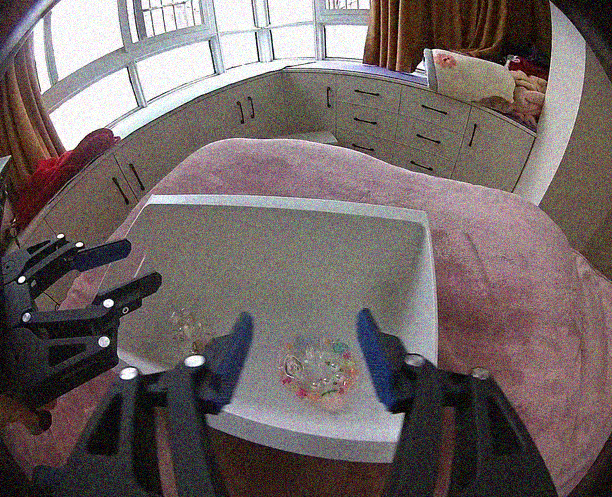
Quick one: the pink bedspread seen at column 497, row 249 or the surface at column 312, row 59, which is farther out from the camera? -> The surface at column 312, row 59.
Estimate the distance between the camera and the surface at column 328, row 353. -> ~21.5 cm.
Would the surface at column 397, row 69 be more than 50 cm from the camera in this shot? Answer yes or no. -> Yes.
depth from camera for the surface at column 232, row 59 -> ~134.8 cm.
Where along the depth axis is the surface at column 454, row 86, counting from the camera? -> ~67.6 cm.
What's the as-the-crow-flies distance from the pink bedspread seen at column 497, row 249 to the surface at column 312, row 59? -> ~197.5 cm.
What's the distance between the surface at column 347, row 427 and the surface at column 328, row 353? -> ~7.8 cm.
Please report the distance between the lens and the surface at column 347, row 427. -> ~16.9 cm.
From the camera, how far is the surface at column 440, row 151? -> ~99.2 cm.
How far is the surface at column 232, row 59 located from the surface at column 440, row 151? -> ~170.6 cm.
